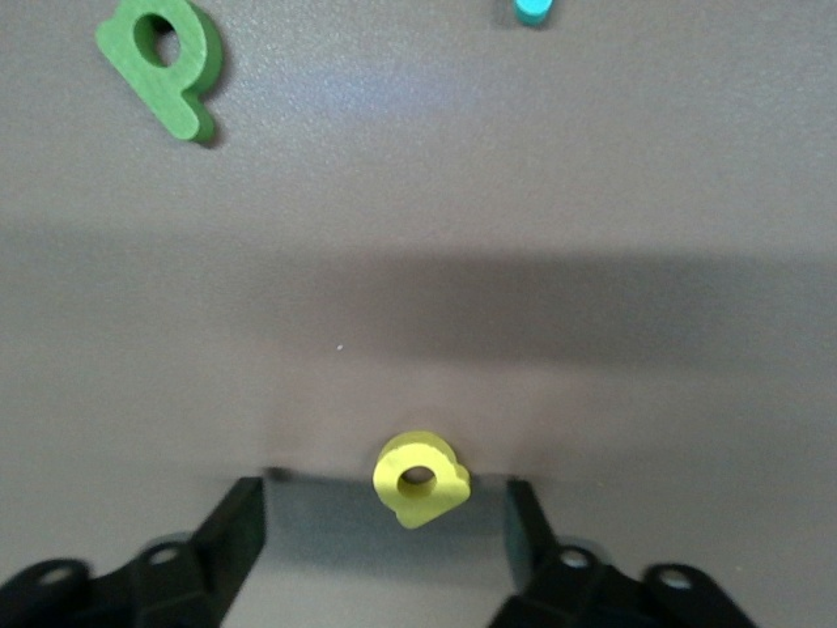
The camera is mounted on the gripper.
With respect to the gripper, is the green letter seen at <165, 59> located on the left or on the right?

Left.

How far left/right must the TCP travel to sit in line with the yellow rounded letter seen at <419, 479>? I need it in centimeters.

Right: 1.0 cm.

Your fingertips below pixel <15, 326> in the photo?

Yes.

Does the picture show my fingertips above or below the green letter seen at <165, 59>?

Below.

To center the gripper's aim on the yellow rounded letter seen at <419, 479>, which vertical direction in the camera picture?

Up.

